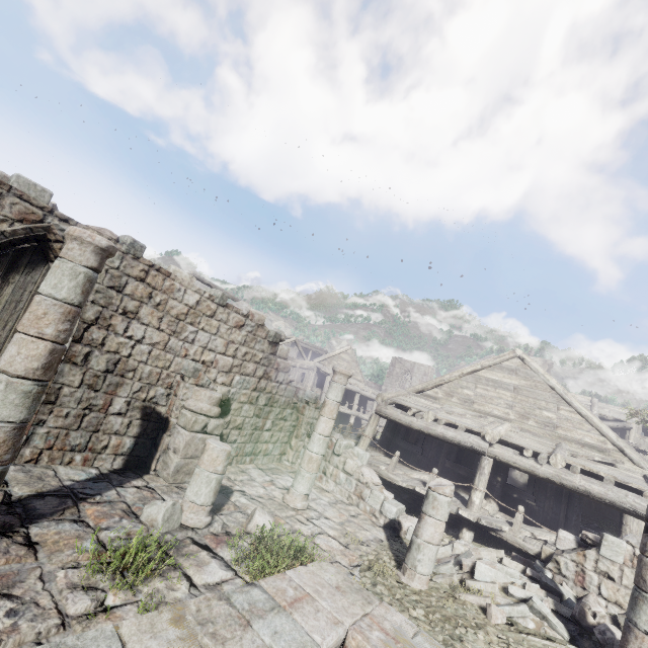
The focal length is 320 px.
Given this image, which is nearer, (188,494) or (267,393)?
(188,494)

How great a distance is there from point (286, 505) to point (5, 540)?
19.6 ft

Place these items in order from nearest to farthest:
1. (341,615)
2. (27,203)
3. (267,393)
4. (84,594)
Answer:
(84,594), (341,615), (27,203), (267,393)

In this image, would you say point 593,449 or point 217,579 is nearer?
point 217,579

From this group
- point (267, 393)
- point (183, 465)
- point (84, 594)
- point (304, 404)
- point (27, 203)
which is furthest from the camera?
point (304, 404)

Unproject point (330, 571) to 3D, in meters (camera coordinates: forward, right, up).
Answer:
(5.70, 0.12, -4.35)

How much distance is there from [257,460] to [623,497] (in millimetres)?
10672

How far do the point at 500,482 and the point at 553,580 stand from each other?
16.2 feet

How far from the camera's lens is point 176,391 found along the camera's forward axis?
820 cm

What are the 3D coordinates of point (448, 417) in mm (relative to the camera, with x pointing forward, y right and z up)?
(12492, 4782, -3611)

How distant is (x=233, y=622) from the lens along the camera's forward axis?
12.2ft

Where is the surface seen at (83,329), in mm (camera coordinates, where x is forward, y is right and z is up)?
(6512, -4833, -112)

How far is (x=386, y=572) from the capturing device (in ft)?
21.7

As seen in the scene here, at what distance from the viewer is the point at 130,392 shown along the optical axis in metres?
7.39

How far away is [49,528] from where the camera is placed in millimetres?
4590

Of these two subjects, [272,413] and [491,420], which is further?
[491,420]

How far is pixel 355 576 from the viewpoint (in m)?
6.50

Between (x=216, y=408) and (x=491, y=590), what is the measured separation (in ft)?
24.1

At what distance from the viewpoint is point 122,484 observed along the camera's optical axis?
669cm

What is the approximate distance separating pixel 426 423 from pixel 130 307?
35.2 ft

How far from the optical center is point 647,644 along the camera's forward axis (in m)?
4.79

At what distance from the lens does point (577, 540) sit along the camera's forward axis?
25.4ft

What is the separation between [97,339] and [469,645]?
865 centimetres
